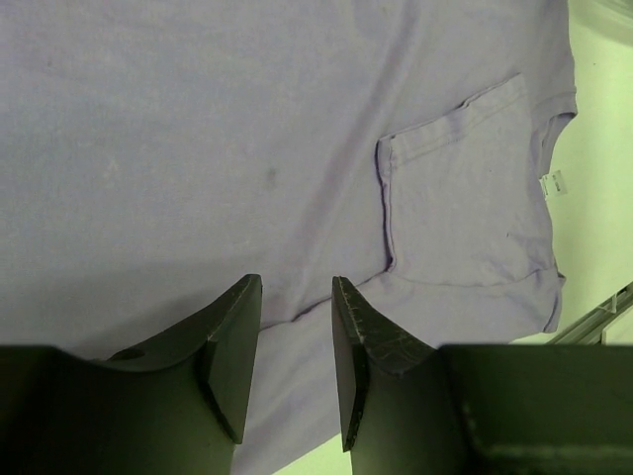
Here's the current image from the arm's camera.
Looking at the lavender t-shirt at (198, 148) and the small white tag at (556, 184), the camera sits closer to the lavender t-shirt.
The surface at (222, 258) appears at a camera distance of 0.196 metres.
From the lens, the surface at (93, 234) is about 0.162 metres away.
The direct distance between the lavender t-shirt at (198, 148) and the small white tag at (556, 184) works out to 0.376 metres.
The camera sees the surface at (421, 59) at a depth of 0.264 metres.
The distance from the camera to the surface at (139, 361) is 0.068 metres.
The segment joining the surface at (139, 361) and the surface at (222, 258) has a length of 0.130 metres.
